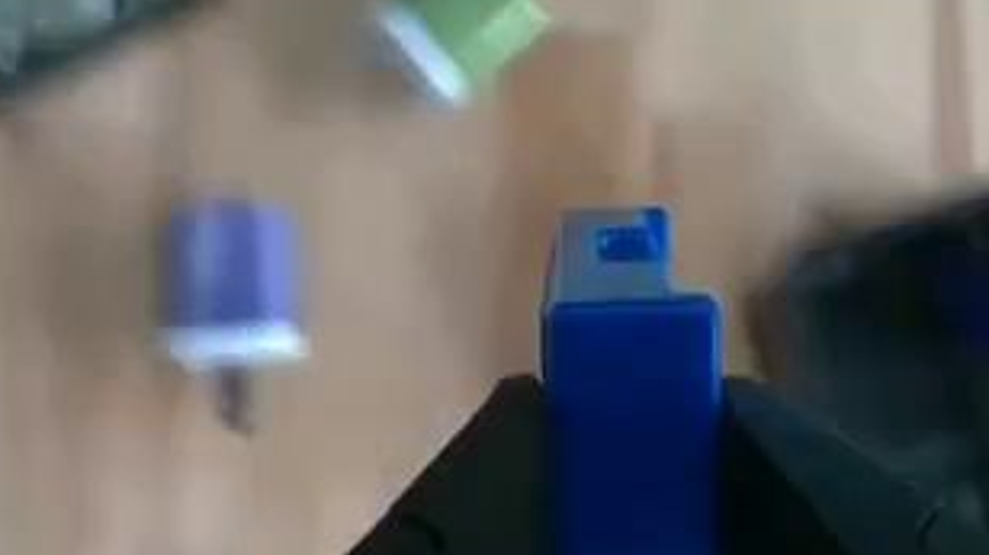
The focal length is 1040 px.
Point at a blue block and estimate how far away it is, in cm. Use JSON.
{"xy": [630, 425], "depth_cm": 9.6}
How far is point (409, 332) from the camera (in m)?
0.27
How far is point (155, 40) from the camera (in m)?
0.25
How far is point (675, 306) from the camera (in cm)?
9.6
